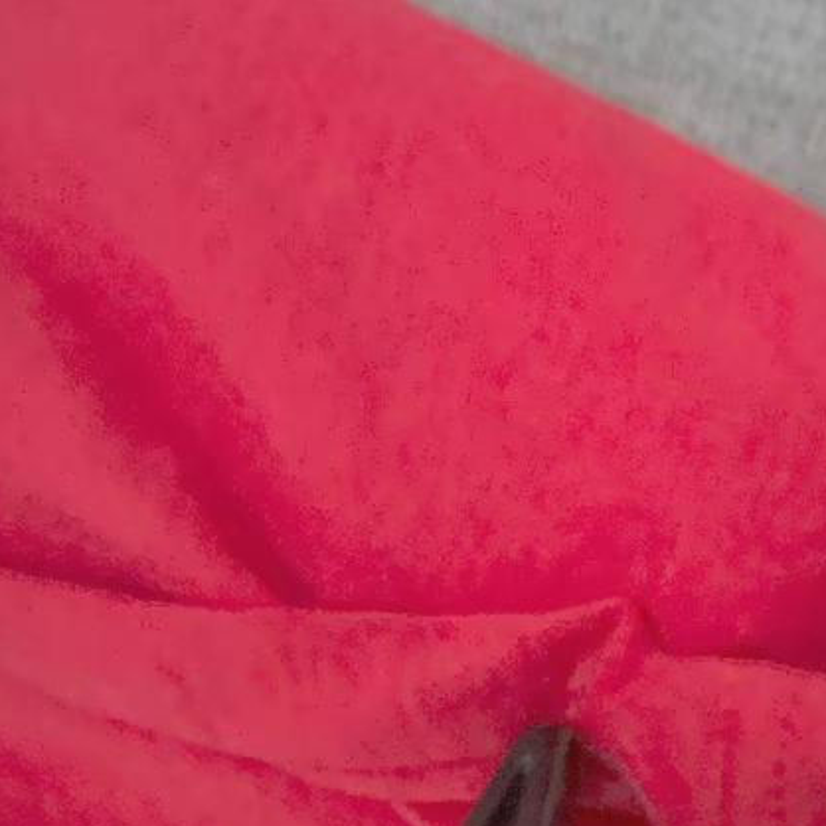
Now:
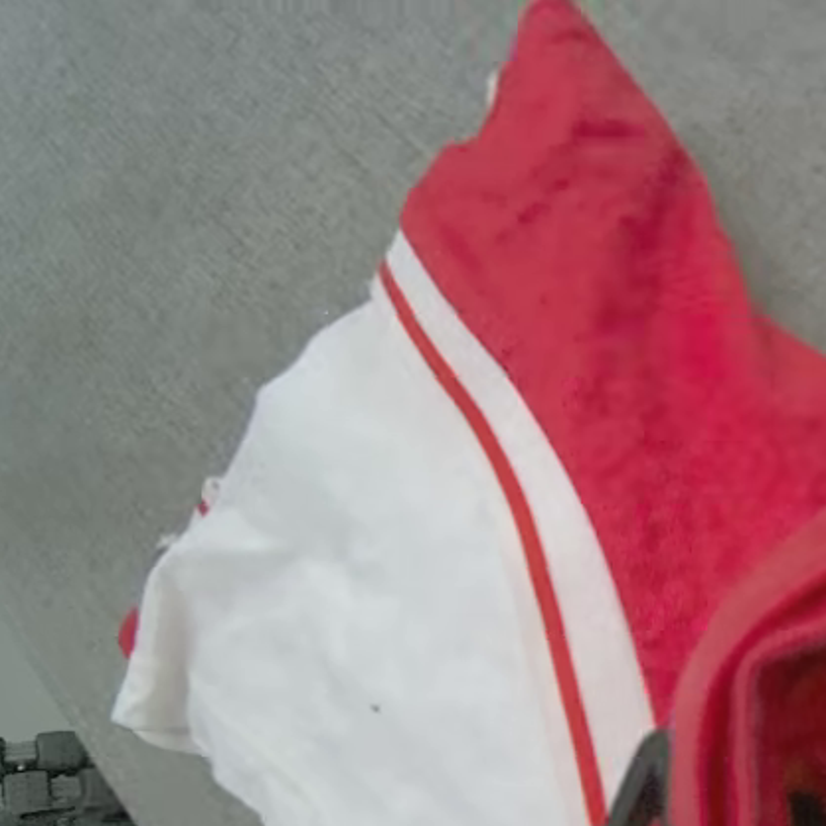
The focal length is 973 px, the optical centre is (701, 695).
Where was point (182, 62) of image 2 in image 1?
out of view
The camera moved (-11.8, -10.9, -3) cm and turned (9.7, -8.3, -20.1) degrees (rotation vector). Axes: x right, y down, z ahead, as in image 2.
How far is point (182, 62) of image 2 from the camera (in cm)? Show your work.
Match in image 1: out of view, so can't triangulate
Estimated depth ≈ 26.4 cm
